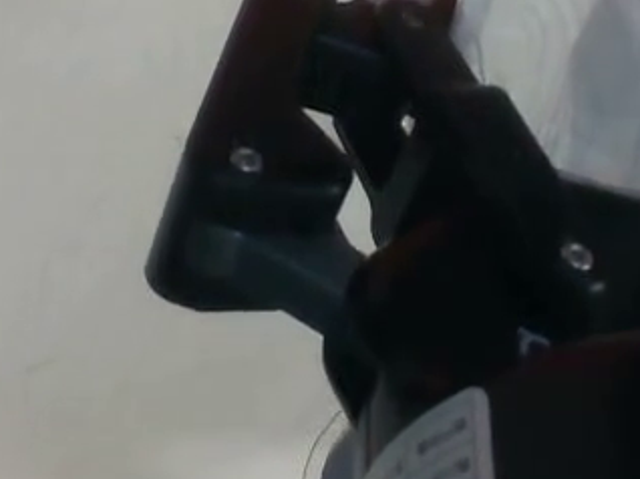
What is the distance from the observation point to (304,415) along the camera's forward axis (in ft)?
2.534

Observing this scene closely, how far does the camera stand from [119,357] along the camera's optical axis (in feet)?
2.042

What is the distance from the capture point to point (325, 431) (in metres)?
0.794

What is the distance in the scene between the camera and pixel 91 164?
1.716 ft

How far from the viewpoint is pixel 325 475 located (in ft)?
2.698

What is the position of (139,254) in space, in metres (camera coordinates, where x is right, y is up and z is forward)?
(-0.084, -0.007, 0.579)

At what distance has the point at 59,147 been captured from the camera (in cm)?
50.6

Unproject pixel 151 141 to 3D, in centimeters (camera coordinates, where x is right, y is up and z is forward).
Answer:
(-7.3, 4.2, 53.4)

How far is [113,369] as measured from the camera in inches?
24.62

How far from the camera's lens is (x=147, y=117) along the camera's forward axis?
1.718 ft
